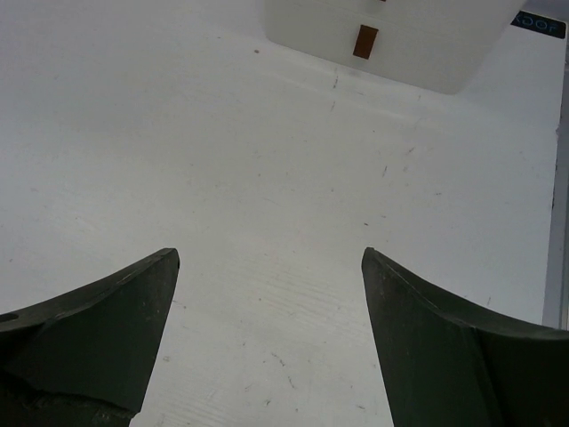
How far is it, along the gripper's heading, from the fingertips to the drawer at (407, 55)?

12.5 inches forward.

